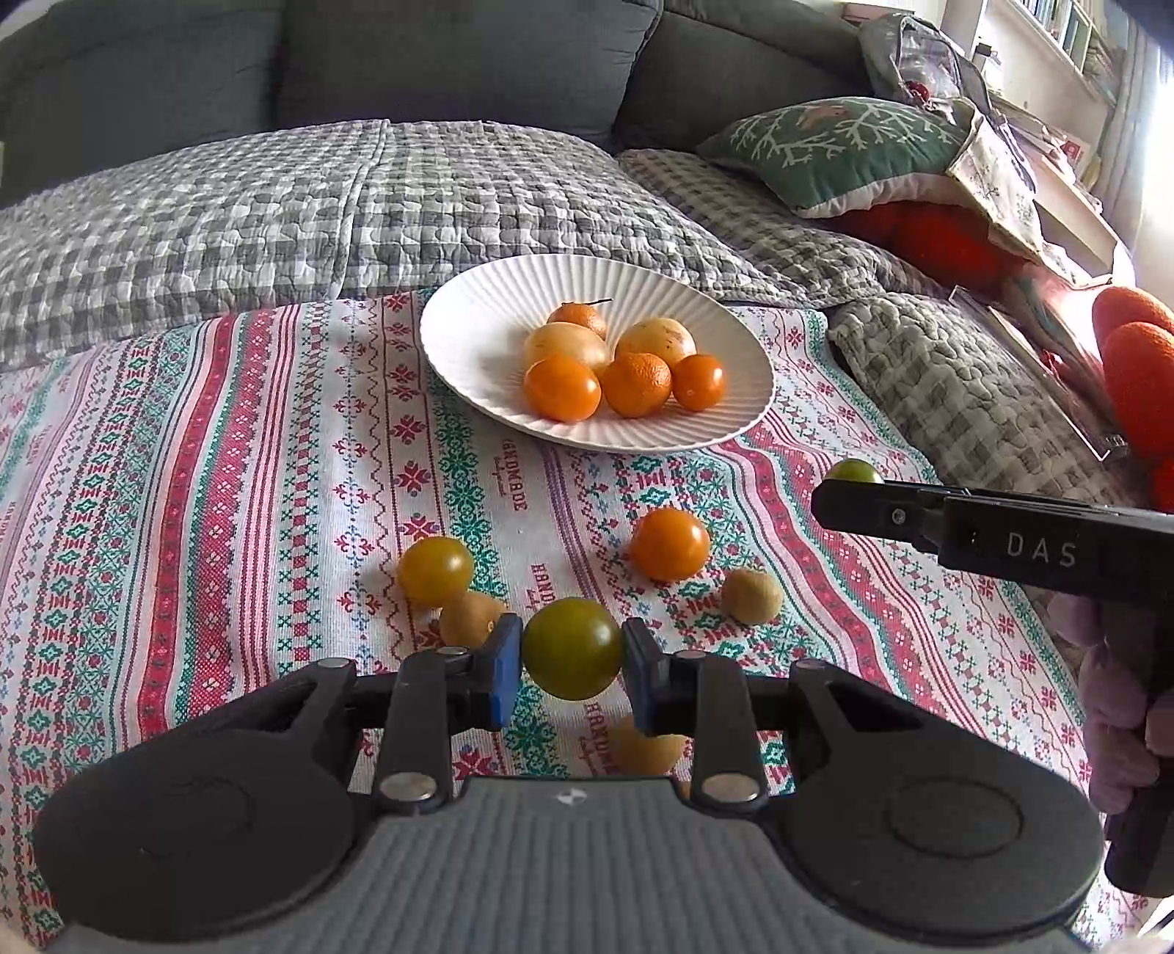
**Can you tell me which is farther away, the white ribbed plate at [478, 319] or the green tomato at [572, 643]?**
It's the white ribbed plate.

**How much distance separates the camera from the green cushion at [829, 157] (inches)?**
18.4 in from the camera.

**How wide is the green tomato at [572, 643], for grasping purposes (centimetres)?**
Best guess: 2.7 cm.

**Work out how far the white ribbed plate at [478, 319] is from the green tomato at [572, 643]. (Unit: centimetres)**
About 24.8 cm.

